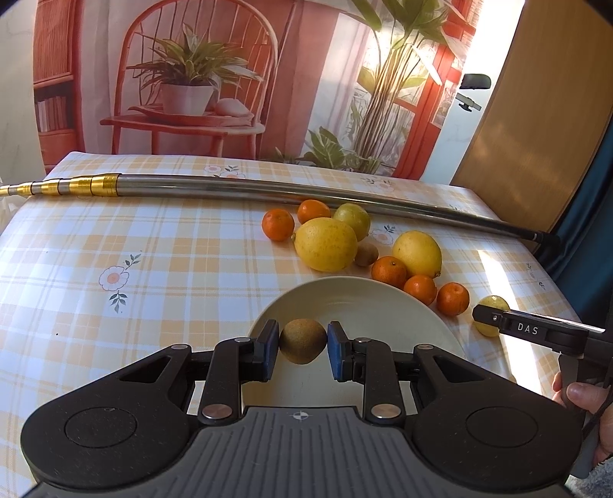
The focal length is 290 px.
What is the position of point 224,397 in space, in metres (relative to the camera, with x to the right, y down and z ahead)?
(-0.020, 0.036, 0.066)

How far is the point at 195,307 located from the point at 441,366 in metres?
0.203

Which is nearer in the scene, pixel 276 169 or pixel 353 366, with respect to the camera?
pixel 353 366

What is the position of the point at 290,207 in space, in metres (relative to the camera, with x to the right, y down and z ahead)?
(-0.013, -0.068, 0.370)

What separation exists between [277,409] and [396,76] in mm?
787

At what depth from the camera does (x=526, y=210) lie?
56.3 centimetres

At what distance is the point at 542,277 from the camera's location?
41.2cm

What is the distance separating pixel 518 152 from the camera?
522mm

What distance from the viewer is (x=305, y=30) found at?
0.517 metres

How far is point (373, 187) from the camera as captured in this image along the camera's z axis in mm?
484

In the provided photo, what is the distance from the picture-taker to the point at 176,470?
0.128 feet

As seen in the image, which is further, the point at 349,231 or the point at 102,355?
the point at 349,231

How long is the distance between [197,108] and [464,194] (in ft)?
2.263

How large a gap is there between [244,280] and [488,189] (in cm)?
67.8

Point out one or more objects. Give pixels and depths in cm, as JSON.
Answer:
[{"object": "white plate", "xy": [383, 307], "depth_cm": 26.2}, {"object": "kiwi", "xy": [303, 341], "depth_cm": 13.9}, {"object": "metal pole", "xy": [268, 192], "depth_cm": 35.1}]

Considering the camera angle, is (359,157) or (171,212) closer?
(171,212)

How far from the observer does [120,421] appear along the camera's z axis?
4.9cm

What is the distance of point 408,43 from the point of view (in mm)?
538
